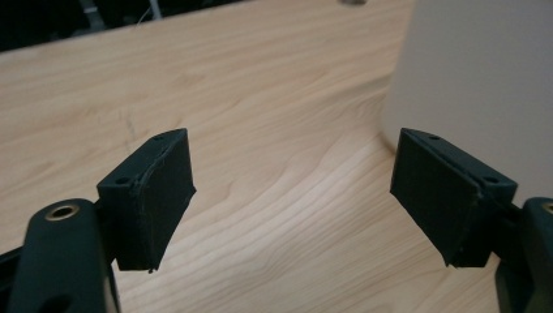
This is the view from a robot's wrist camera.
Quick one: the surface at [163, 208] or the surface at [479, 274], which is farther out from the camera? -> the surface at [479, 274]
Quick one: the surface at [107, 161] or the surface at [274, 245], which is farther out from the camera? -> the surface at [107, 161]
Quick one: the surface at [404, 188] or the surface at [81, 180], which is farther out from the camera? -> the surface at [81, 180]
